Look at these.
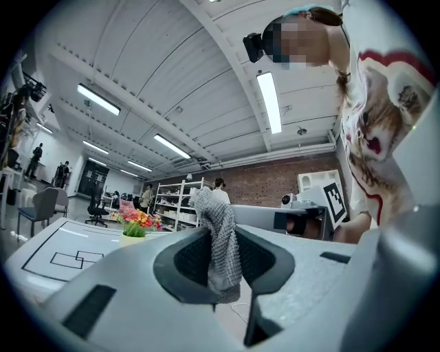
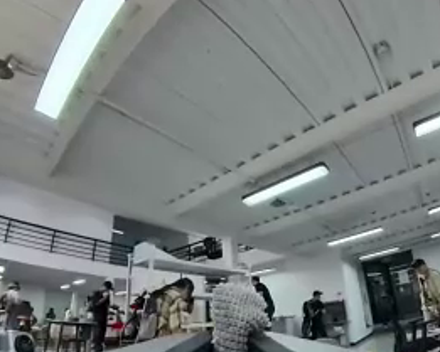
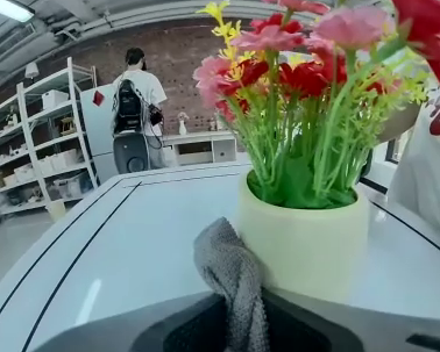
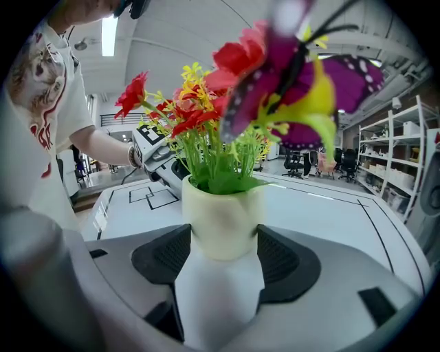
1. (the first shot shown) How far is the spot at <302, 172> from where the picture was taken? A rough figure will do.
2.5 meters
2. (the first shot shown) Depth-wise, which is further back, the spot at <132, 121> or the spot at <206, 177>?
the spot at <206, 177>
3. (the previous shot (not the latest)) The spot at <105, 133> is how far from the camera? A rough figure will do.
2.1 meters
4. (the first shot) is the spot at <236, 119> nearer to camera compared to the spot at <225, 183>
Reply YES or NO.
YES
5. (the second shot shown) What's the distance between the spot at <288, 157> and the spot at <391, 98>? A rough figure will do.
1.3 meters
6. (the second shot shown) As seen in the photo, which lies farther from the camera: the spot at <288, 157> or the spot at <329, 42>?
the spot at <288, 157>
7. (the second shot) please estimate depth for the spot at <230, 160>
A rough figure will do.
3.3 meters
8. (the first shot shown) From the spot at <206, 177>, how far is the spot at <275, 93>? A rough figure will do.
3.6 meters
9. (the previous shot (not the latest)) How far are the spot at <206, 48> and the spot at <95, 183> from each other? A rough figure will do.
2.6 meters
